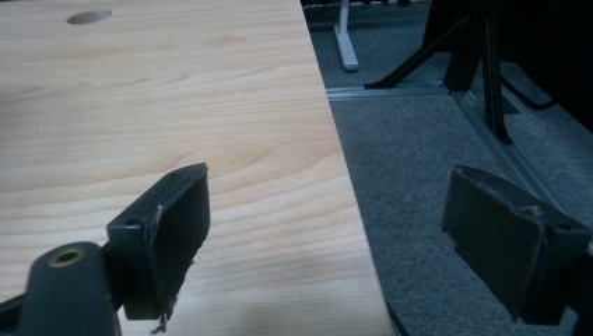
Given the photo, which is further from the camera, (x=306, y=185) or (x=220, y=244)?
(x=306, y=185)

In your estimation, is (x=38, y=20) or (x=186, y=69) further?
(x=38, y=20)

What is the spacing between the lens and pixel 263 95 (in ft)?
0.737

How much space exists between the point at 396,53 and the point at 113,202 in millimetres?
1647

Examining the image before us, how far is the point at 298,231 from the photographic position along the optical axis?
0.466ft

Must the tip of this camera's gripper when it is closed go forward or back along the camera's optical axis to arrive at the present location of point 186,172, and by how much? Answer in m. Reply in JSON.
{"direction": "back", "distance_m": 0.024}

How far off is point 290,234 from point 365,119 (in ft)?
3.621

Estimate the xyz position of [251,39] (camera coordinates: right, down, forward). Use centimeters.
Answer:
(-4.4, -12.4, 29.5)

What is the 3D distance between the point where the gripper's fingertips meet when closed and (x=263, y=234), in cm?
4.5

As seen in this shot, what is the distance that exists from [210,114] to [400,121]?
107.3 centimetres

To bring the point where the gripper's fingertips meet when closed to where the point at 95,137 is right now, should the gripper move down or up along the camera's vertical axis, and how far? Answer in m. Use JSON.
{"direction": "up", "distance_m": 0.026}

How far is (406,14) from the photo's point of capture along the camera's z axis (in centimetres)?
192.9

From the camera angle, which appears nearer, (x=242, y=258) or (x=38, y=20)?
(x=242, y=258)

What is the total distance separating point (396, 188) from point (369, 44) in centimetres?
102.7

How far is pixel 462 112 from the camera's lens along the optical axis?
118.8cm

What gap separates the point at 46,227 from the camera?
15.0cm

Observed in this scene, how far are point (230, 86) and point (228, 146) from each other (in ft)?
0.233

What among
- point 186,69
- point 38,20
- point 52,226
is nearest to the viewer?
point 52,226

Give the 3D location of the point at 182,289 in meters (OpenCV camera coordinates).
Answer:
(-0.047, 0.050, 0.124)

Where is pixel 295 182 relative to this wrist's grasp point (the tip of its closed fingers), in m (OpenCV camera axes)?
(-0.009, 0.001, 0.051)

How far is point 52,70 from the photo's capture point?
0.267 m

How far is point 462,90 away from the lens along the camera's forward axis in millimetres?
1273

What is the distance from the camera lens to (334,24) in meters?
1.835

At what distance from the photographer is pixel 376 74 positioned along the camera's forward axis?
4.651ft

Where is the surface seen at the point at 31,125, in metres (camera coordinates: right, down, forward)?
(-0.185, -0.030, 0.211)

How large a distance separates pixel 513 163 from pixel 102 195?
116.9 cm

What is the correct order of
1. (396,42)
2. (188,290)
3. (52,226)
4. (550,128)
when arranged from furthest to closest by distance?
(396,42), (550,128), (52,226), (188,290)
